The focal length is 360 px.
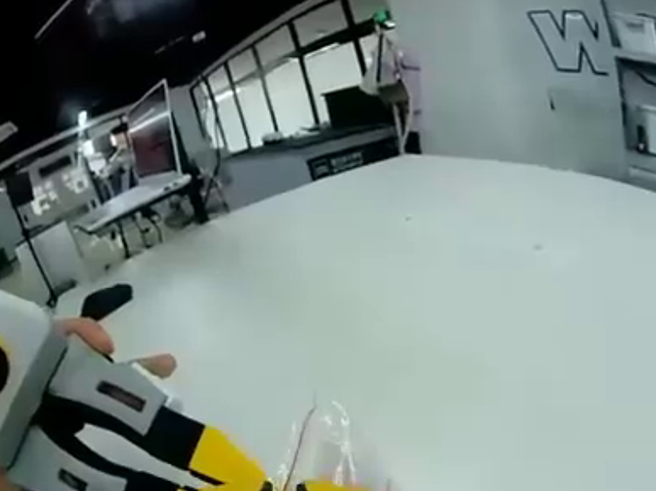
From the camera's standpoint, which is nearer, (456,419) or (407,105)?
(456,419)

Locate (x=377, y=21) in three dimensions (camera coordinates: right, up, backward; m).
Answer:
(0.591, 2.357, -3.176)

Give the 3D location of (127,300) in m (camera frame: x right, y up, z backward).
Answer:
(-0.323, -0.081, -0.512)

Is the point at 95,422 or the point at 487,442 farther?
the point at 487,442

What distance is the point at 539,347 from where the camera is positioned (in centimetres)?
26.3

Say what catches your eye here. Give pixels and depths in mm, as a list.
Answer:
- bag (326, 434): 222 mm
- table (524, 353): 262 mm

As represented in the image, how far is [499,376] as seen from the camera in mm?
243

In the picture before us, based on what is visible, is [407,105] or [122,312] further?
[407,105]

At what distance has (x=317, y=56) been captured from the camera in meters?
3.918

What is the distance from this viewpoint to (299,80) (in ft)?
14.060

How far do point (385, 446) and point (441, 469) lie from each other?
0.138 feet

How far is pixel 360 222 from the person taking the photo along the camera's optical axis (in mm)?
641

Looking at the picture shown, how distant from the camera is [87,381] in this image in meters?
0.137

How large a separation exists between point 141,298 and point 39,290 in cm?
368.6

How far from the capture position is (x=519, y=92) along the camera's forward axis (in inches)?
79.67

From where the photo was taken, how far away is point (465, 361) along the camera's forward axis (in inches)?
10.56

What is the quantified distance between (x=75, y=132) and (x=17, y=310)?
20.346 feet

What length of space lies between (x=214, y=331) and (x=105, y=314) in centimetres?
24.4
